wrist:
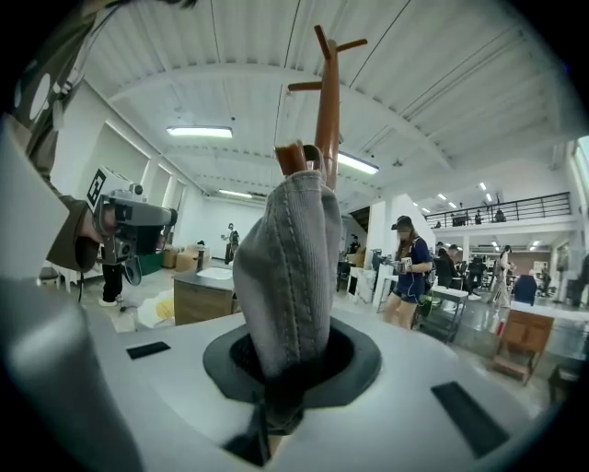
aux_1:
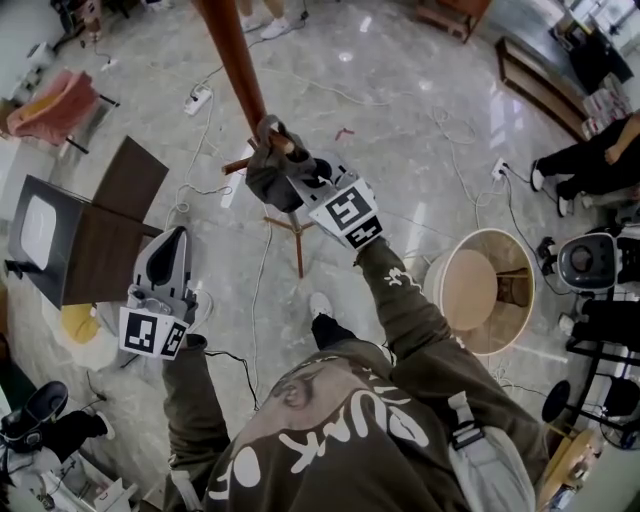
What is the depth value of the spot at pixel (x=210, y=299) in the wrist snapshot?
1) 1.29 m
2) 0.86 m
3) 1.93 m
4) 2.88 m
2

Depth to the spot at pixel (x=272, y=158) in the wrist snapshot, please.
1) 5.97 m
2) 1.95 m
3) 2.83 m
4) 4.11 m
3

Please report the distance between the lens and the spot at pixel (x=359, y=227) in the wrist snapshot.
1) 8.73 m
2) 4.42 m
2

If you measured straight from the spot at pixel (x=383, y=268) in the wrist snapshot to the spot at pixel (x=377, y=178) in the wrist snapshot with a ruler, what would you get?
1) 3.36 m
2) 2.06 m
2

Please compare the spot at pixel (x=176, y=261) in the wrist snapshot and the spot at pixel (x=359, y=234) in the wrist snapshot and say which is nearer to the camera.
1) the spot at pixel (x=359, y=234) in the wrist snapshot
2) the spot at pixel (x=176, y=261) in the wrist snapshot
2

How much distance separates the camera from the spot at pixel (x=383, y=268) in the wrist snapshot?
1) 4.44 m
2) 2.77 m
2

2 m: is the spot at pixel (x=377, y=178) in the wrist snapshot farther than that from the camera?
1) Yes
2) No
1

